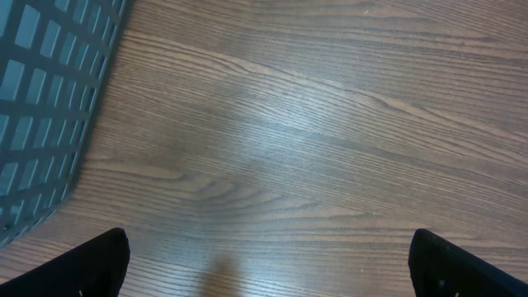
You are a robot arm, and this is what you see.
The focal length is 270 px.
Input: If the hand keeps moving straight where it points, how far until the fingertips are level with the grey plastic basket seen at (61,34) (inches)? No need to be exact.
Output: 6 in.
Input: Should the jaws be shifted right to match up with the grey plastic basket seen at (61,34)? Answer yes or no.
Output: No.
